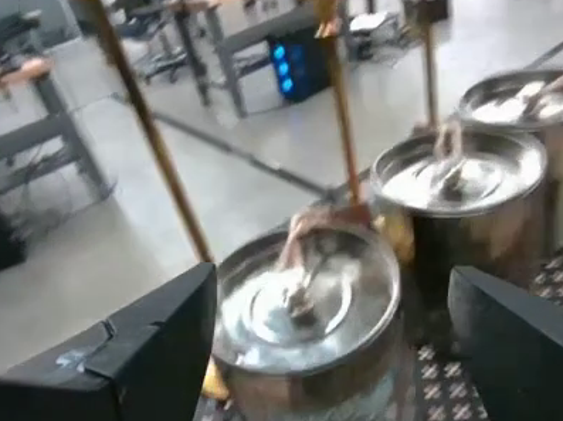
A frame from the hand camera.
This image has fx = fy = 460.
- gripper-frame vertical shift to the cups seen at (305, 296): 2.9 cm down
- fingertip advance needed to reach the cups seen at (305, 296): 4.9 cm
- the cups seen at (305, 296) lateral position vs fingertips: 0.6 cm to the left
